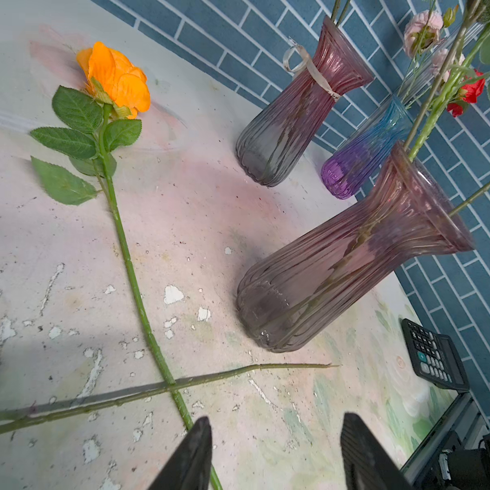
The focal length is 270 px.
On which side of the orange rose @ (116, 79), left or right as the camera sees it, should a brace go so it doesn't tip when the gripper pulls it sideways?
right
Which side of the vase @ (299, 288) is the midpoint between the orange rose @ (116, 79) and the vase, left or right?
left
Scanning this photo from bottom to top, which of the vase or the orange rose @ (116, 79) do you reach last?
the orange rose
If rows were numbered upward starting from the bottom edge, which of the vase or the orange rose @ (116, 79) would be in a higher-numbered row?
the orange rose
